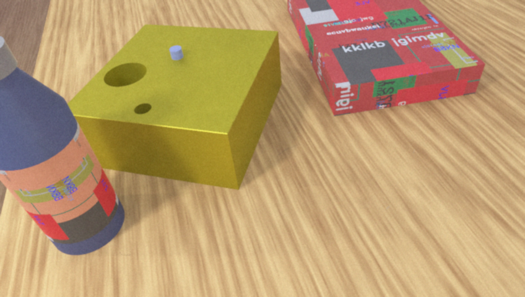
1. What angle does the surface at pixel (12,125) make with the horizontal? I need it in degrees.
65
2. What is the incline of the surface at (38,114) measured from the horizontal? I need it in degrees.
65
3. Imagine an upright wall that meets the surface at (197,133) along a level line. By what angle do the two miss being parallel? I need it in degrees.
1
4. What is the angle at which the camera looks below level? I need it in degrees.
44
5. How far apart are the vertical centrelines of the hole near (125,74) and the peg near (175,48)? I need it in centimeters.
5
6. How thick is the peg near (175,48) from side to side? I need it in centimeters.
1
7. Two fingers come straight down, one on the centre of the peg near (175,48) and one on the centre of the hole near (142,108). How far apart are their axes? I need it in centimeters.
7
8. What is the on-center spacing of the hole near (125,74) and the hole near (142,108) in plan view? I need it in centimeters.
6
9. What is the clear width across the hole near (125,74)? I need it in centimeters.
4
